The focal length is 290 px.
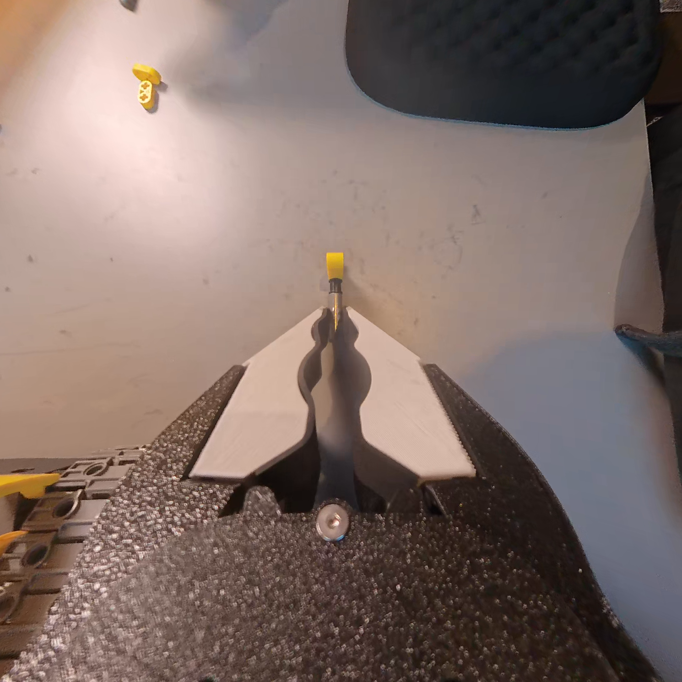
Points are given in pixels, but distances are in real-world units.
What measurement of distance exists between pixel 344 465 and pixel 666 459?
0.538 feet

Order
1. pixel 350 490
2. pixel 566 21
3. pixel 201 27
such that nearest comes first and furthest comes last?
pixel 350 490 → pixel 566 21 → pixel 201 27

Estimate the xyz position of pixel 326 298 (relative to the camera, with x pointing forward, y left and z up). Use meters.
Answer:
(0.157, 0.008, 0.023)

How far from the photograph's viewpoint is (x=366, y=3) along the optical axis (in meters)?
0.166

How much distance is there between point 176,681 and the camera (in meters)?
0.036

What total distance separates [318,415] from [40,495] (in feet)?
0.347

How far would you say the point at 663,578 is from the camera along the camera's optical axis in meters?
0.136

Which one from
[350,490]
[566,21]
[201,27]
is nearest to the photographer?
[350,490]

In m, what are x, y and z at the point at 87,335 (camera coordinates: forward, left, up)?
(0.151, 0.134, 0.003)

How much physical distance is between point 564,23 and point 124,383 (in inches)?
12.31

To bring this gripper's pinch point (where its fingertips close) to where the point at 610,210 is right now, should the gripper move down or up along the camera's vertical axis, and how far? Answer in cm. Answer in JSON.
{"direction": "up", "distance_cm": 6.2}

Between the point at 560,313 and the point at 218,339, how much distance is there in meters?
0.187

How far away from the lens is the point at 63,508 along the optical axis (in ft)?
0.314

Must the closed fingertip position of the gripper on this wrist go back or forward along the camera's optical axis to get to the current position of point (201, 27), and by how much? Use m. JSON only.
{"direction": "forward", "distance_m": 0.030}

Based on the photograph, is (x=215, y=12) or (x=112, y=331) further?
(x=215, y=12)

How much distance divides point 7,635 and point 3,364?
5.24 inches

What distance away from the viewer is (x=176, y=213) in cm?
16.3

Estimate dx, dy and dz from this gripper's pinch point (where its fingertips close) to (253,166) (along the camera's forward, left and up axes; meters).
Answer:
(0.016, 0.051, 0.088)

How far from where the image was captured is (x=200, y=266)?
6.25 inches

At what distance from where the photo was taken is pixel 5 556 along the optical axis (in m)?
0.085

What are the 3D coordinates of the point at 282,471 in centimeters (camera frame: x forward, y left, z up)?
(6.7, 1.4, -3.0)

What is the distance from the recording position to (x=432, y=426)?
0.075 meters

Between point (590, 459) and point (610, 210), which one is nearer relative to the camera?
point (590, 459)

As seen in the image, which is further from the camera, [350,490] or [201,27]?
[201,27]

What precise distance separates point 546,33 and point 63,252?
0.296m

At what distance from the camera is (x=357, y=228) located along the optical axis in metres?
0.164

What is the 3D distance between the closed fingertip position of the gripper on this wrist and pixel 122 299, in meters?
0.118
